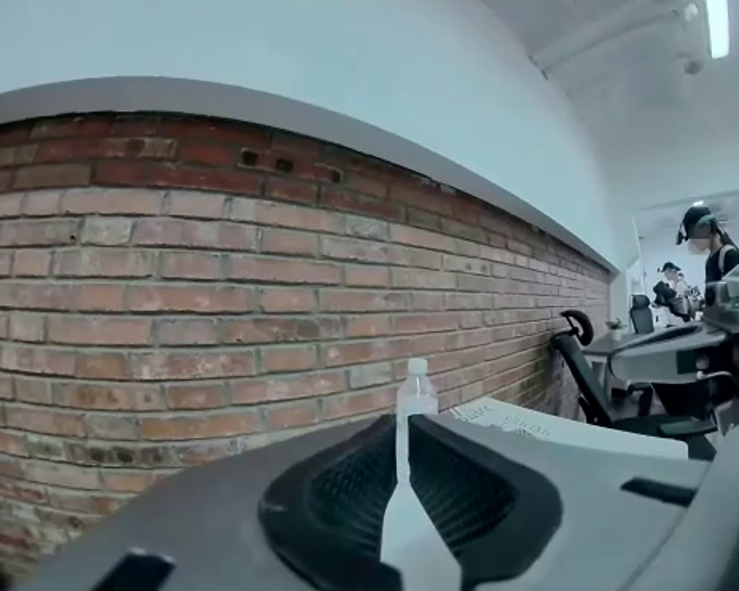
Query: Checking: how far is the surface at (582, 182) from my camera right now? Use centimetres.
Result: 112.1
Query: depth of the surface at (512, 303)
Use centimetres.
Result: 85.0
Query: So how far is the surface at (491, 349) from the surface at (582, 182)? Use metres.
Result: 1.356
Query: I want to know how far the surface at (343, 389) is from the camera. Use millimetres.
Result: 519
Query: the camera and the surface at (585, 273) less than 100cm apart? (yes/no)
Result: no
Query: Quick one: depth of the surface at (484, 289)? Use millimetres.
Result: 770
